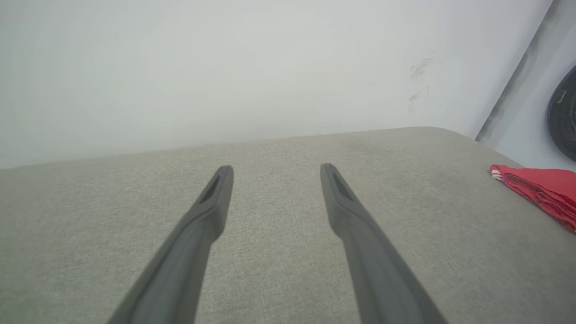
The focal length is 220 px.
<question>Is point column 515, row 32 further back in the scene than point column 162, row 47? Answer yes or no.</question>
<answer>Yes.</answer>
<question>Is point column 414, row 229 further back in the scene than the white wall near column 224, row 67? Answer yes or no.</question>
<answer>No.</answer>
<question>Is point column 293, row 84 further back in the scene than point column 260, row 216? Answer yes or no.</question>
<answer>Yes.</answer>
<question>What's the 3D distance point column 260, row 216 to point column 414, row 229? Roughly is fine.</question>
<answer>7 inches.</answer>
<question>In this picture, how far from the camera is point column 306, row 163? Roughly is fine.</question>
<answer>14 inches.</answer>
